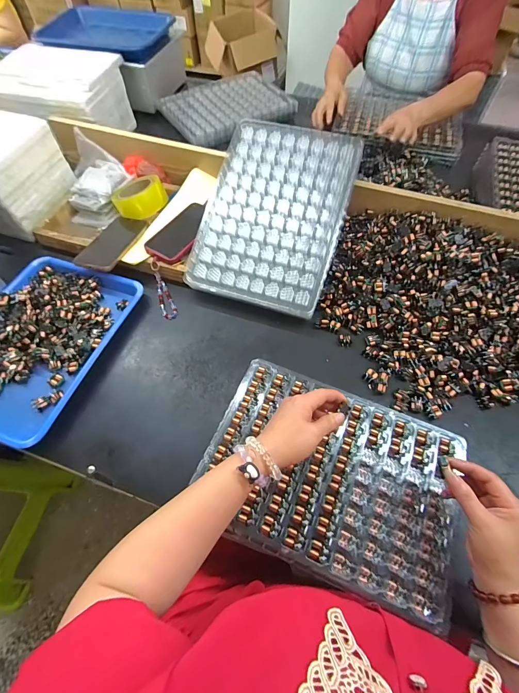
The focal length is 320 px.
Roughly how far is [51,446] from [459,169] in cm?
111.1

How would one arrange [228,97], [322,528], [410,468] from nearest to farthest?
[322,528]
[410,468]
[228,97]

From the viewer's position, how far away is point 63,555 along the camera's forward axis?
3.323 feet

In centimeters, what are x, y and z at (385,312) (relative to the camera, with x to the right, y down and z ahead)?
(23.2, -6.3, 59.1)

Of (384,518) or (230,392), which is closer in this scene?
(384,518)

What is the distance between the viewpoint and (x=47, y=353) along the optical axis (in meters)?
0.54

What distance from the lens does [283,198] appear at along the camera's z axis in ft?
1.96

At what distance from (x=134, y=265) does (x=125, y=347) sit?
0.17 metres

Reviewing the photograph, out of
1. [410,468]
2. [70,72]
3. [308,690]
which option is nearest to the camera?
[308,690]

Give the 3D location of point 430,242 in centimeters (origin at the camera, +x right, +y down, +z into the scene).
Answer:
(31.7, -19.2, 59.5)

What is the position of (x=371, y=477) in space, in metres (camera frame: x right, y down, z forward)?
(0.155, 0.182, 0.445)

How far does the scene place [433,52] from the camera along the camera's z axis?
886 millimetres

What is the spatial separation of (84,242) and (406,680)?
2.533 ft

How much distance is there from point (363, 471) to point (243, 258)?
0.41 meters

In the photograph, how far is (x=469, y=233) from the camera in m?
0.62

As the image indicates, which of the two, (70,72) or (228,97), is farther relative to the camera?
(228,97)

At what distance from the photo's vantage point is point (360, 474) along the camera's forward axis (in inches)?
17.54

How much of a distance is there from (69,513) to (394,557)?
1.06 metres

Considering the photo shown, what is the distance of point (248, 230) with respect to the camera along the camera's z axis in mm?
600

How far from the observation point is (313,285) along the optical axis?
568 mm

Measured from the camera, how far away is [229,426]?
47.5cm

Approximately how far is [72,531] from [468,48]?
1.80 m

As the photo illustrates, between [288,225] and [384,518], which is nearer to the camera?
[384,518]
